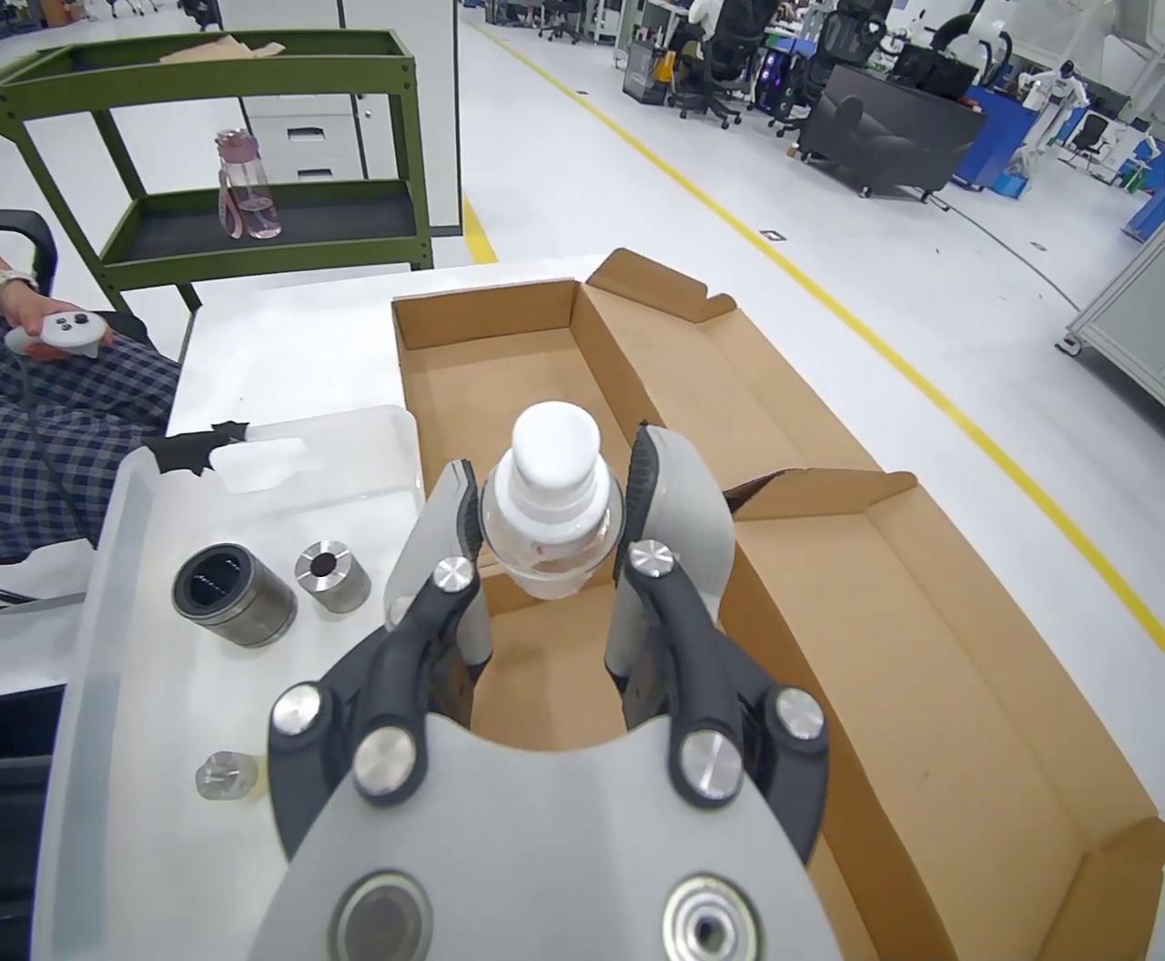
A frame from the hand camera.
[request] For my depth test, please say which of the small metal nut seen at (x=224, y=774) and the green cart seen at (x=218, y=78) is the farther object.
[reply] As for the small metal nut seen at (x=224, y=774) and the green cart seen at (x=218, y=78), the farther away is the green cart.
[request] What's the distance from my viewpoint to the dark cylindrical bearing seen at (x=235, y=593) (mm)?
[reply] The depth of the dark cylindrical bearing seen at (x=235, y=593) is 269 mm.
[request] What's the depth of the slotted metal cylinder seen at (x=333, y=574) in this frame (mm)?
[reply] Seen from the camera, the slotted metal cylinder seen at (x=333, y=574) lies at a depth of 300 mm.
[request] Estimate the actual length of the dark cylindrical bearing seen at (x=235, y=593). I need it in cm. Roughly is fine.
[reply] A ruler laid along the dark cylindrical bearing seen at (x=235, y=593) would read about 8 cm.
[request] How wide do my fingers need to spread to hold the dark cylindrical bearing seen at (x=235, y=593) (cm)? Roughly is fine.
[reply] The physical width of the dark cylindrical bearing seen at (x=235, y=593) comes out to 5 cm.
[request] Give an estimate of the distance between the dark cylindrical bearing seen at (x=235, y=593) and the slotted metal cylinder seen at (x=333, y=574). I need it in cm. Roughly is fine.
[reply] The vector from the dark cylindrical bearing seen at (x=235, y=593) to the slotted metal cylinder seen at (x=333, y=574) has a length of 6 cm.
